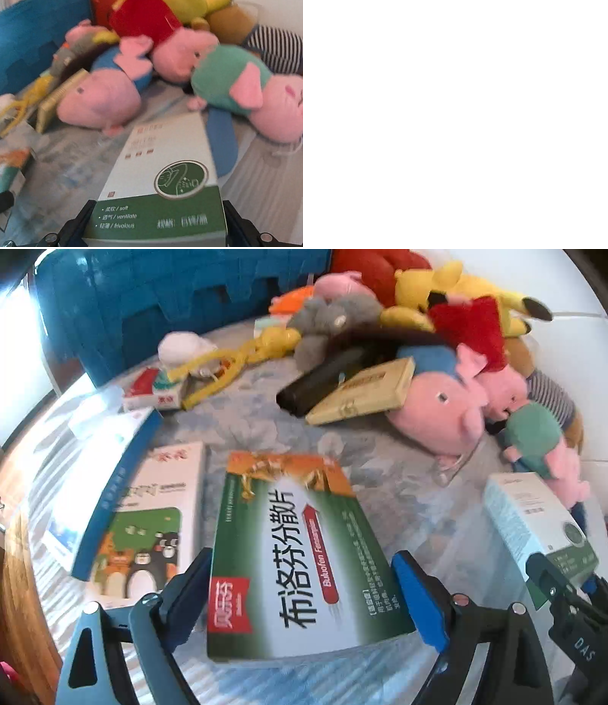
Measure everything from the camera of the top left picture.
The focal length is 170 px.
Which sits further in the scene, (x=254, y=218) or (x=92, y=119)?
(x=92, y=119)

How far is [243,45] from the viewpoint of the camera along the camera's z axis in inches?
13.34

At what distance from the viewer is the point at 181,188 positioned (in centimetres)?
8.6

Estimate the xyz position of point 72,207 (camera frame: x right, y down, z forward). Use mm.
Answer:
(-87, 86, 154)

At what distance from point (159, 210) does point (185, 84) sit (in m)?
0.23

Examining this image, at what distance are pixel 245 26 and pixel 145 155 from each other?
39.0 centimetres

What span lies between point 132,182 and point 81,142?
0.494ft

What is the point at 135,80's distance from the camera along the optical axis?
241 millimetres

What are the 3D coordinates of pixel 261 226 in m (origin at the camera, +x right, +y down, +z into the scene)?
(0.104, 0.091, 0.113)

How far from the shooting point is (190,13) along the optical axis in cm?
30.4

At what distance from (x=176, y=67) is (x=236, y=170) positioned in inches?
6.67

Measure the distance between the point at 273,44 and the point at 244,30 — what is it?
0.07 m

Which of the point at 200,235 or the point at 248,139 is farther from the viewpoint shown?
the point at 248,139

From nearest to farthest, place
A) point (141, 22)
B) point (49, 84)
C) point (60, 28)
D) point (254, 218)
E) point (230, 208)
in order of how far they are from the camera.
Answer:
point (230, 208) < point (254, 218) < point (141, 22) < point (49, 84) < point (60, 28)

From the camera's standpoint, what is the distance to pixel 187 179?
3.64 inches

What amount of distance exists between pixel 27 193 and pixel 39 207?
0.04m

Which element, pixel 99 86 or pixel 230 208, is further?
pixel 99 86

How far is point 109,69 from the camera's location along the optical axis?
0.755 feet

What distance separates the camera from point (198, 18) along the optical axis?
28.5 centimetres

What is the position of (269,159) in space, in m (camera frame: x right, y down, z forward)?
(0.142, 0.037, 0.168)

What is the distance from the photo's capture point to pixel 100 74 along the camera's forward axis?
221 millimetres

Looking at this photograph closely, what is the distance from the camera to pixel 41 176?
7.52 inches

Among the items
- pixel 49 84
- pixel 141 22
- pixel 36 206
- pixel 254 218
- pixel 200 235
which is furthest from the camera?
pixel 49 84
